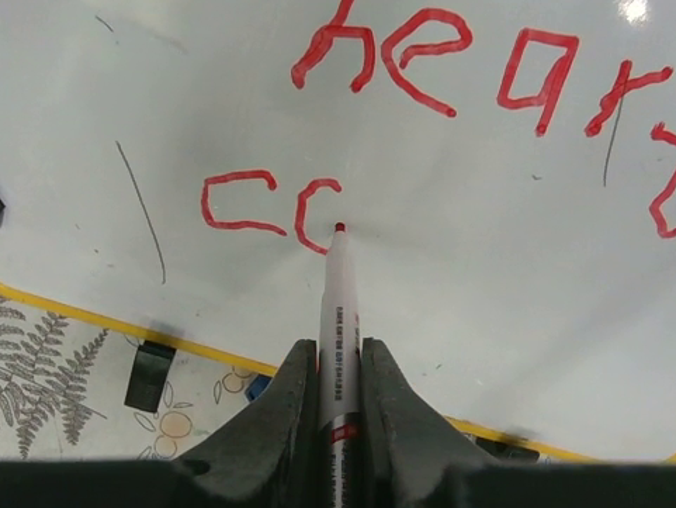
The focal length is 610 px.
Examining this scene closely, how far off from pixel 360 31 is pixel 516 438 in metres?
0.181

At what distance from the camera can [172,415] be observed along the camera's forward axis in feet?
0.830

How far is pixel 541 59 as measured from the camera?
153 mm

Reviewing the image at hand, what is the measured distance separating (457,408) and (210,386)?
0.342 ft

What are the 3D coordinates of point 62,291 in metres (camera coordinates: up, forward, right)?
(-0.014, 0.224, -0.101)

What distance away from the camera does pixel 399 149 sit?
17.3 cm

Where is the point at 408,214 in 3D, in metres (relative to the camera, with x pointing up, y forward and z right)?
(0.012, 0.187, 0.022)

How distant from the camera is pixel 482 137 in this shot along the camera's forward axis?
0.168 meters

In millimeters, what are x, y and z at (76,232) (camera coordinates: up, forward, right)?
(7, 205, -88)

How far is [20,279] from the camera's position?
221mm

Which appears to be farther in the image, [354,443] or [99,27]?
[99,27]

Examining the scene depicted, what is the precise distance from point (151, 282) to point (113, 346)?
0.053 m

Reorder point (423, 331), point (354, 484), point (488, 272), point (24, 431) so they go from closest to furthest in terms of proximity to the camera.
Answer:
point (354, 484) → point (488, 272) → point (423, 331) → point (24, 431)

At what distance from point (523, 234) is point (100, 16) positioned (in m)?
0.133

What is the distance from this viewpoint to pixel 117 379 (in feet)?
0.821

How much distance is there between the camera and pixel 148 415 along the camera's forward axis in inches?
9.88

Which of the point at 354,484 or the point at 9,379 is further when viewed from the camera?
the point at 9,379

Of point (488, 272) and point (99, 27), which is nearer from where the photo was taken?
point (99, 27)

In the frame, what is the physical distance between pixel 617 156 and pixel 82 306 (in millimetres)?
189

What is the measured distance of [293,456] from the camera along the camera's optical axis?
0.082 metres

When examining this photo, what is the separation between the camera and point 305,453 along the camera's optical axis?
0.295 ft

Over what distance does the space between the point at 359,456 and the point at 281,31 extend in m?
0.106

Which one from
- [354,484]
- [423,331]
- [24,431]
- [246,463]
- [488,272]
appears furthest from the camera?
[24,431]
